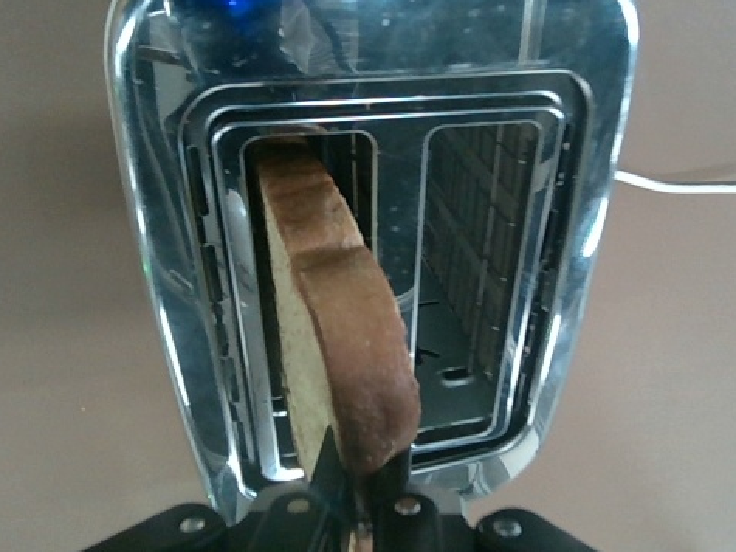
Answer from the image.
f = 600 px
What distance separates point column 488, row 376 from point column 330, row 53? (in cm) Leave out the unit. 16.6
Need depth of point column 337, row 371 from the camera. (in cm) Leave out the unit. 13.1
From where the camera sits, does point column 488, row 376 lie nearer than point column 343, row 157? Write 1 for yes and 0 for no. 0
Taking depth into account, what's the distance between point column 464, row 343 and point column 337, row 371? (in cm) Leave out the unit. 16.7
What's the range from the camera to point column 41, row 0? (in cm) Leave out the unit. 29.0
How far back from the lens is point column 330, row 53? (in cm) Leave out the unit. 15.1
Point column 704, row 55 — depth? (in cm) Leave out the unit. 37.7
